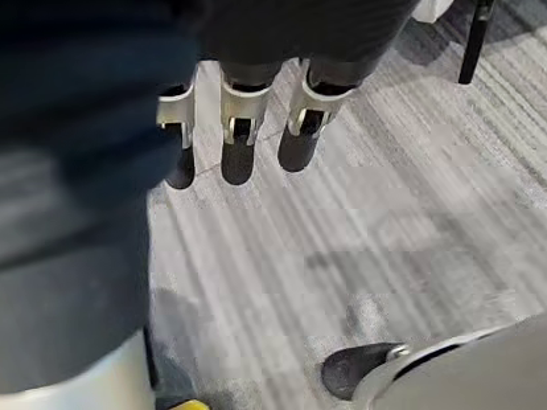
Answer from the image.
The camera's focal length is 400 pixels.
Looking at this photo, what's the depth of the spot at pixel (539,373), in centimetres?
Estimated at 10.5 centimetres.
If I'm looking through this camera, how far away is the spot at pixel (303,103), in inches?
It's roughly 5.4 inches from the lens.
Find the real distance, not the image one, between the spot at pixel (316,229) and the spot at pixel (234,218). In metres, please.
That's roughly 0.132 metres.
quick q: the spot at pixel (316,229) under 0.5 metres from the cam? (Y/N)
N
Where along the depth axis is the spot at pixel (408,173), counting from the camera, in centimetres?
Somewhere near 63.9 centimetres.
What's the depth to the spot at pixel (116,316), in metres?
It's about 0.060 metres away.
